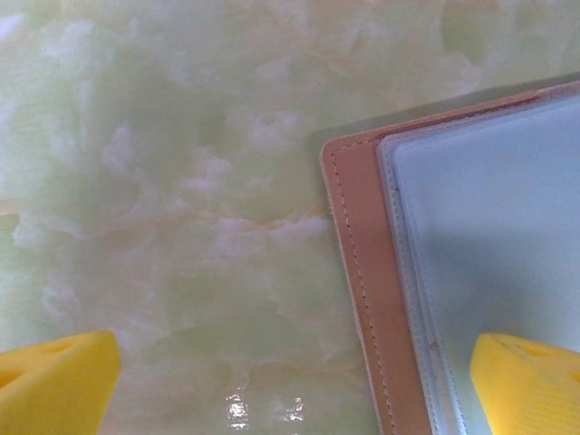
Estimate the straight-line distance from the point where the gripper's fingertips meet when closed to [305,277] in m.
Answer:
0.017

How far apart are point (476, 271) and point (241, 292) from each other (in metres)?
0.069

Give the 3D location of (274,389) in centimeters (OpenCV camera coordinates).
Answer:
(-0.5, 5.3, 10.8)

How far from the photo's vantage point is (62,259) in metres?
0.116

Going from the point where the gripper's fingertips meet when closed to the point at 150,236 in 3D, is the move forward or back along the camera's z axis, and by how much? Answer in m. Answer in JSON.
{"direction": "forward", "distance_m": 0.018}

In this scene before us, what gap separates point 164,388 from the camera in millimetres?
112

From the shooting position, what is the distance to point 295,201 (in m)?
0.108

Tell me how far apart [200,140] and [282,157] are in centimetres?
2.6

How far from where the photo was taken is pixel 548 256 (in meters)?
0.099

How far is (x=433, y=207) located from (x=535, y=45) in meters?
0.054

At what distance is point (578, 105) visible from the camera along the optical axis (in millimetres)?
98

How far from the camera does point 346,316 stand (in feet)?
0.348

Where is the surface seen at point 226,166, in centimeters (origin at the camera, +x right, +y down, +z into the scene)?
(-2.0, -1.6, 11.0)

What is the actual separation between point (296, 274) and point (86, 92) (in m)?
0.090

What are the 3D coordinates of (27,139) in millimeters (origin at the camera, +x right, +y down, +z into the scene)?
(-88, -26, 118)

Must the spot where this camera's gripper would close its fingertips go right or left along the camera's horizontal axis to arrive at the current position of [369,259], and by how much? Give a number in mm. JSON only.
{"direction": "right", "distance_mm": 22}

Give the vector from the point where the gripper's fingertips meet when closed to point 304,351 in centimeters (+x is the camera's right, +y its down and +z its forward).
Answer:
(0.3, 1.1, 1.2)

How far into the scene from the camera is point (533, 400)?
71 mm

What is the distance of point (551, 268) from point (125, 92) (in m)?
0.138

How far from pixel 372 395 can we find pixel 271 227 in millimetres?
58

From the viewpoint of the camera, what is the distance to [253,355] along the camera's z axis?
4.30 inches

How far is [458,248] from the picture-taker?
10.2 centimetres
